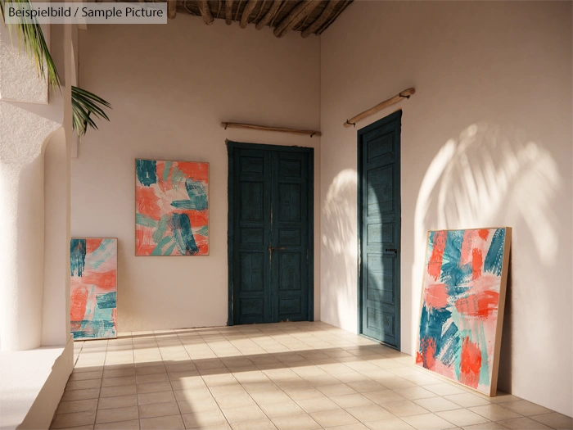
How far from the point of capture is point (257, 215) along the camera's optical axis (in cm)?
747

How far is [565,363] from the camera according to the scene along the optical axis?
352 cm

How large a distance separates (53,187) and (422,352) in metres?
3.76

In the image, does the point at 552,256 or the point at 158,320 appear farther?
the point at 158,320

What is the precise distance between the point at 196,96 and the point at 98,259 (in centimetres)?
273

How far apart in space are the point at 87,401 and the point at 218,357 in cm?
168

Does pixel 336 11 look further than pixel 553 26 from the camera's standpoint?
Yes

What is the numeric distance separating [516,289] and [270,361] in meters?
2.54

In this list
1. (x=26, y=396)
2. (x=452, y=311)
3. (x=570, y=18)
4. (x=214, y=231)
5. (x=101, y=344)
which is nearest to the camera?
(x=26, y=396)

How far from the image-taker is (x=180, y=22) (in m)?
7.22

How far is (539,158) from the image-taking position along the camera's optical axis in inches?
148

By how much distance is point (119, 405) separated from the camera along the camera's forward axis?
3822mm

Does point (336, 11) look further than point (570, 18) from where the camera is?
Yes

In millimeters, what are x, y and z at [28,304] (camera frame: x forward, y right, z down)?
(3885, -2055, 710)

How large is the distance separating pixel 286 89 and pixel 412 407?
5.40 metres

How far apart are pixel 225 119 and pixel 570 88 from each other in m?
4.88

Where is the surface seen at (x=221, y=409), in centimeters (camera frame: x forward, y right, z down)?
(372, -50, 148)

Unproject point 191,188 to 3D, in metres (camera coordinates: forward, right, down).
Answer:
(7.07, -1.37, -0.38)

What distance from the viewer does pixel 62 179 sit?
422 centimetres

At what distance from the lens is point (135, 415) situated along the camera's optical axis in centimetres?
360

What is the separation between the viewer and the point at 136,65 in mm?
6953

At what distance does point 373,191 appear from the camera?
6270 millimetres

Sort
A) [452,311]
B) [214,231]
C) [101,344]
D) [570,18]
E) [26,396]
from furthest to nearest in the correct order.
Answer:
[214,231] > [101,344] > [452,311] > [570,18] > [26,396]
